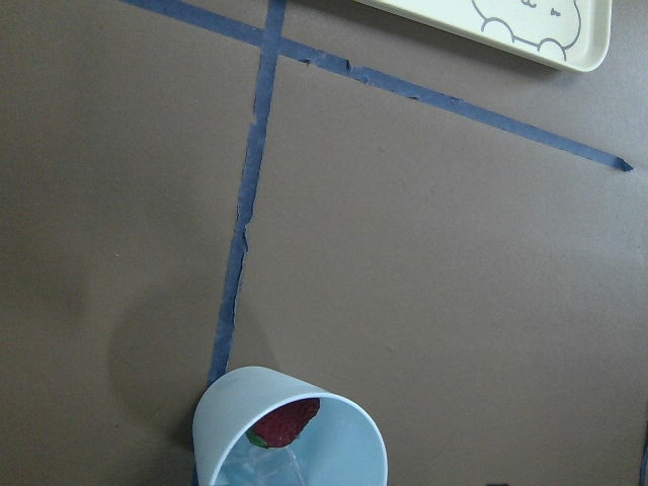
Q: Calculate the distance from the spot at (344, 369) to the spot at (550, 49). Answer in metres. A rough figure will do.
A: 0.28 m
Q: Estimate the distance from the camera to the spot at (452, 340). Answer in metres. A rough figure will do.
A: 0.32 m
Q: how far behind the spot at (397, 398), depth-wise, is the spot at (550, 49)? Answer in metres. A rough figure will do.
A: 0.05 m
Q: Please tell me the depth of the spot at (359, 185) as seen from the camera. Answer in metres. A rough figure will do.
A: 0.28 m
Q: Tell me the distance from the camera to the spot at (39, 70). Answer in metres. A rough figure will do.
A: 0.21 m
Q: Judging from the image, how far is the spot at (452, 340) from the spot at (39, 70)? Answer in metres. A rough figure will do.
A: 0.28 m
